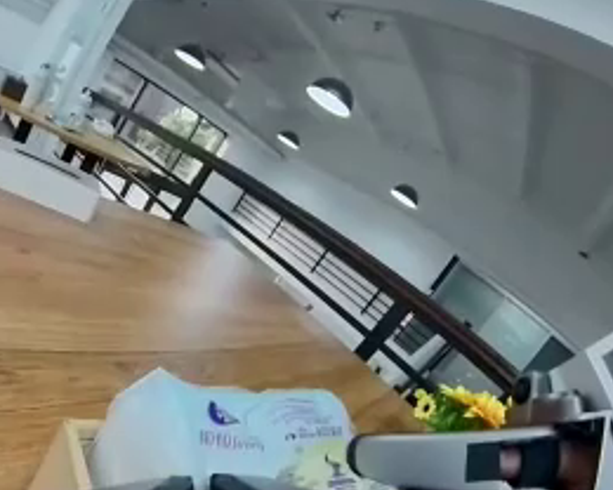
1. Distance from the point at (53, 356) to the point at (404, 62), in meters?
Around 5.133 m.
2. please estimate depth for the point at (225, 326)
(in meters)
0.535 m.
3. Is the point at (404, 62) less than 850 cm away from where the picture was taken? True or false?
true
